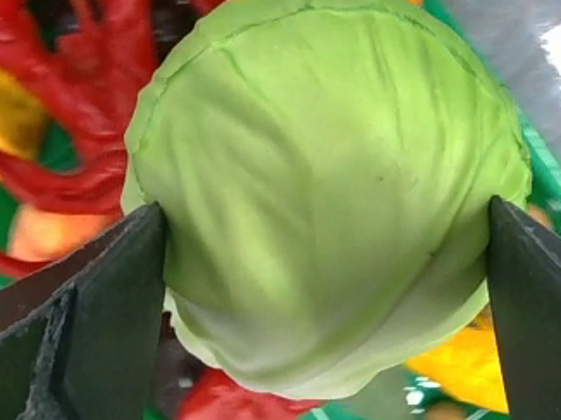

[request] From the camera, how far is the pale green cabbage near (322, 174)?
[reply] 12.6 centimetres.
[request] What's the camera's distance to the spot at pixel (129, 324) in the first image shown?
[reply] 12.4 centimetres.
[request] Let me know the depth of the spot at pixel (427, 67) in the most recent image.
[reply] 13.4 centimetres.
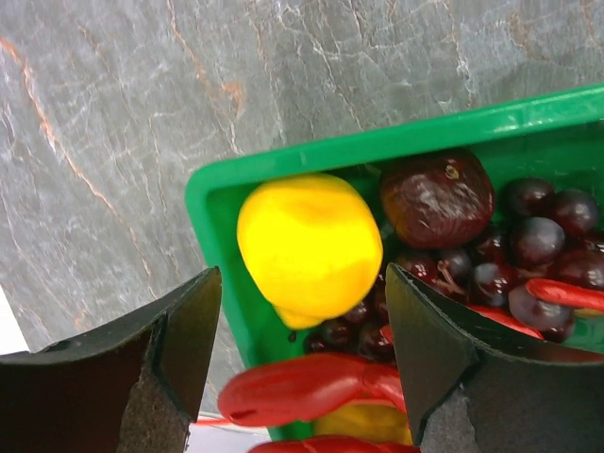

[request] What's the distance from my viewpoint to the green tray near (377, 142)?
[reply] 14.3 centimetres.
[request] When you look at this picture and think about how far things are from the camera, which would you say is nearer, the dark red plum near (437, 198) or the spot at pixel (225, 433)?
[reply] The dark red plum near (437, 198).
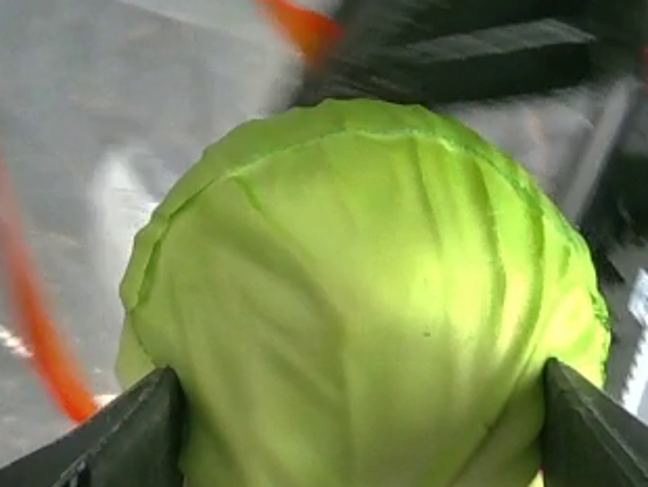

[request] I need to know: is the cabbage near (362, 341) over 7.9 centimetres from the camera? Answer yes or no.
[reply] Yes.
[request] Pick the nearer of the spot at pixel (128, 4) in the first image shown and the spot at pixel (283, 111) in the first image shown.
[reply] The spot at pixel (283, 111) in the first image shown.
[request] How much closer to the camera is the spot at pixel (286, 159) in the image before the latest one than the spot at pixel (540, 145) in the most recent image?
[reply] 37.7 centimetres.
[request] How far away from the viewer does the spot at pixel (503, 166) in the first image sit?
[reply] 13.9 centimetres.
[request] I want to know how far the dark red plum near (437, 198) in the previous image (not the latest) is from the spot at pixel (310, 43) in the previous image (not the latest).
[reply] 10.6 centimetres.
